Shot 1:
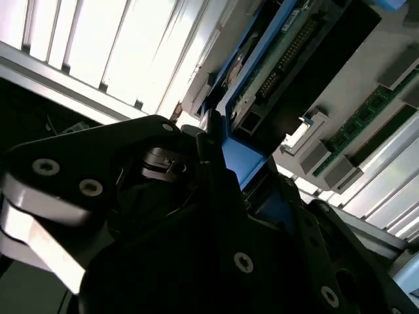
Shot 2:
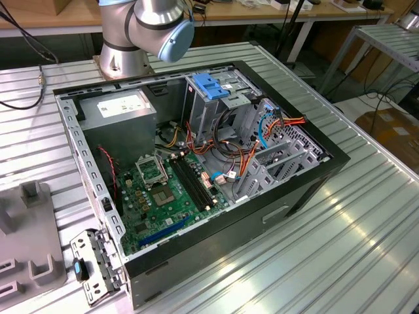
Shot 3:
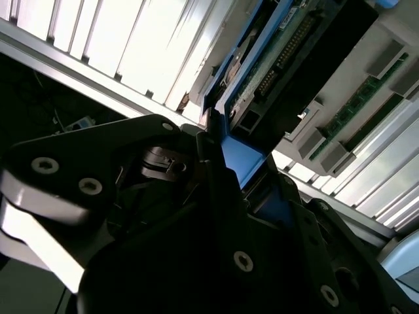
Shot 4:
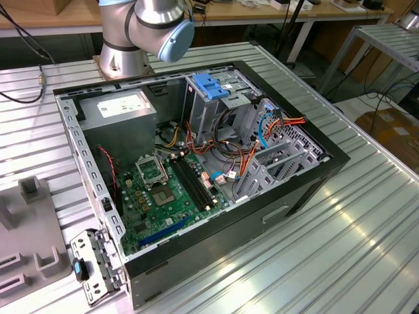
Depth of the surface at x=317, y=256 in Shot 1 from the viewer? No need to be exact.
It's roughly 80 millimetres from the lens.
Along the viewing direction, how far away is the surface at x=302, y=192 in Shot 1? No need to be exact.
It's roughly 323 millimetres from the lens.
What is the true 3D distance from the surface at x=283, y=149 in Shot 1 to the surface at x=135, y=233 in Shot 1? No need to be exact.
It's about 231 millimetres.
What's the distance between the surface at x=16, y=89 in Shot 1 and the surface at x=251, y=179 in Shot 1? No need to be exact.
My estimate is 1320 millimetres.
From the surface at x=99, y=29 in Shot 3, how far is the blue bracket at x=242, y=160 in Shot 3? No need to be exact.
It comes to 239 millimetres.
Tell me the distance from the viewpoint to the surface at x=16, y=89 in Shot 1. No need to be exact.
It's 1102 millimetres away.
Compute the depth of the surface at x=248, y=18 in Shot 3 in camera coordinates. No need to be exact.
It's 253 millimetres away.
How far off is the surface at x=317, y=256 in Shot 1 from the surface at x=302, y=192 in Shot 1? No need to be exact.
Around 258 millimetres.
